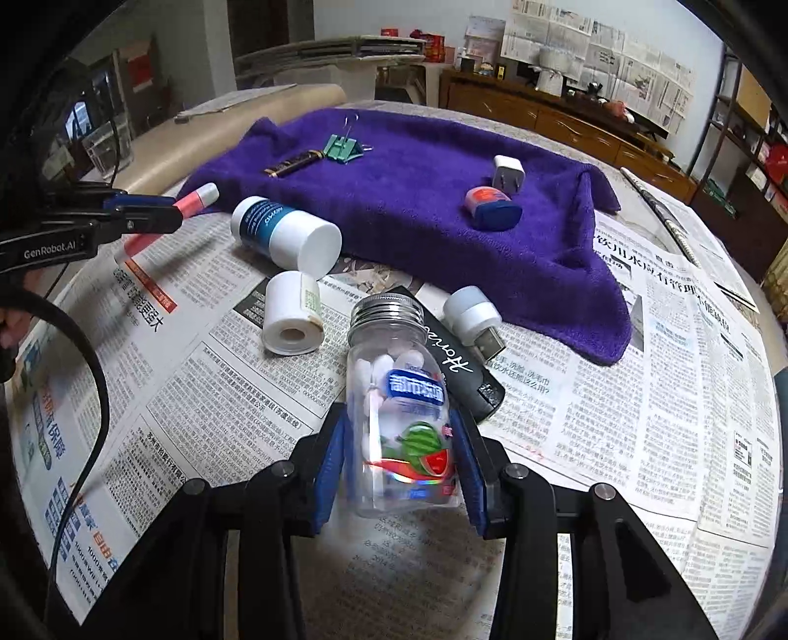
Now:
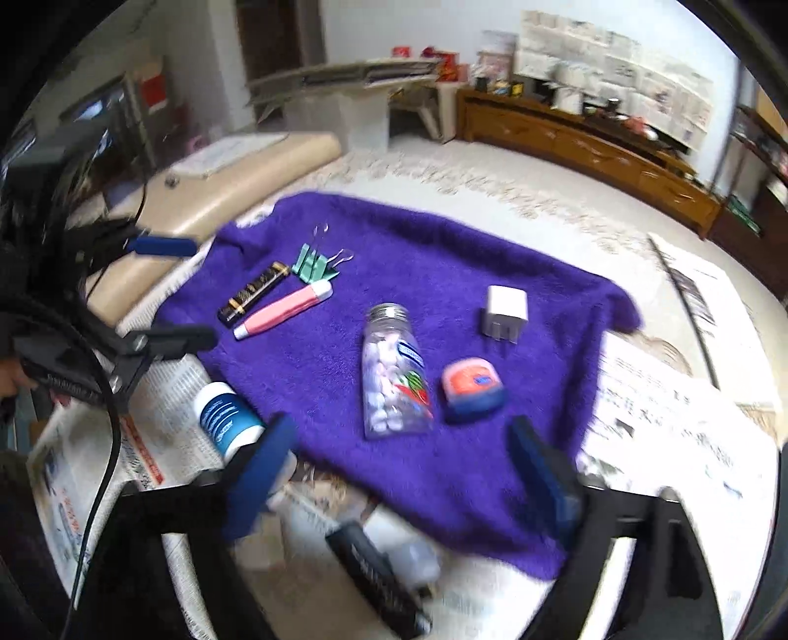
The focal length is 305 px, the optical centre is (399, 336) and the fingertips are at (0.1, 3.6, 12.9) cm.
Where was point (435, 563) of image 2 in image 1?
[492, 306]
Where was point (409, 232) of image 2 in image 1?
[420, 133]
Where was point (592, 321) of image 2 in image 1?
[578, 182]
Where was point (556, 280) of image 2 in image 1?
[543, 163]
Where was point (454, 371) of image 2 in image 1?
[474, 191]
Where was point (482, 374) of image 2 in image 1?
[498, 194]
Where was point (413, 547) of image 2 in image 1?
[467, 292]
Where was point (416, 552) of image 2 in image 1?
[471, 296]
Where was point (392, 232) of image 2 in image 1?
[406, 133]
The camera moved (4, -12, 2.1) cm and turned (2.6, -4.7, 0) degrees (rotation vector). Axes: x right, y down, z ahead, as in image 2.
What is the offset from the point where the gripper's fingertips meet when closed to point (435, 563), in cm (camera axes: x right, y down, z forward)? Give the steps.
Same point in image 1: (492, 306)
Lens distortion: too large to triangulate
Estimated depth ≈ 11.9 cm
Right of the camera ≈ 1.8 cm
Down from the camera ≈ 11.2 cm
From the fingertips = (right, down, depth) - fingertips = (1.8, 11.2, 11.9) - (0.1, 3.6, 12.9) = (1.7, 7.6, -1.0) cm
If I closed now, would that point be between the fingertips? no
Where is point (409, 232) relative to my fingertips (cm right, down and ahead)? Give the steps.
Same point in image 1: (420, 133)
Lens distortion: too large to triangulate
Estimated depth ≈ 27.7 cm
Right of the camera ≈ 0.9 cm
Down from the camera ≈ -9.9 cm
From the fingertips = (right, down, depth) - fingertips = (0.9, -9.9, 27.7) - (0.1, 3.6, 12.9) = (0.8, -13.5, 14.8) cm
If I closed now, would that point be between the fingertips? no
